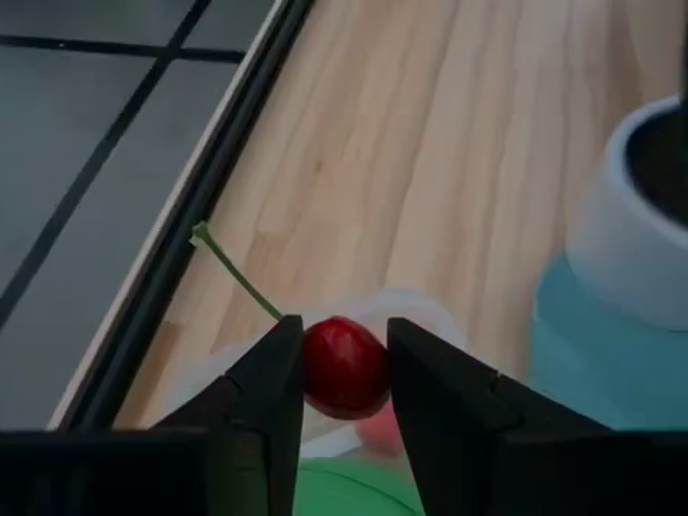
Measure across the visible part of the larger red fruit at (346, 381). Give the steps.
Real span ≈ 2.3 cm
Opposite edges: (343, 316), (349, 419)
Span in the image = √((349 - 343)² + (419 - 316)²) = 103 px
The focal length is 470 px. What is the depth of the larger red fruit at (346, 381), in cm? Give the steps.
Depth = focal length · real span / span in the image = 470 · 2.3 / 103 = 10.5 cm
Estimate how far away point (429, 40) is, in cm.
38.7
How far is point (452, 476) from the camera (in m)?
0.070
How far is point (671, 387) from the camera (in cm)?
22.5
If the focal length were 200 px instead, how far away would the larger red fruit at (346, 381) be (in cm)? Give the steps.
Depth = focal length · real span / span in the image = 200 · 2.3 / 103 = 4.5 cm
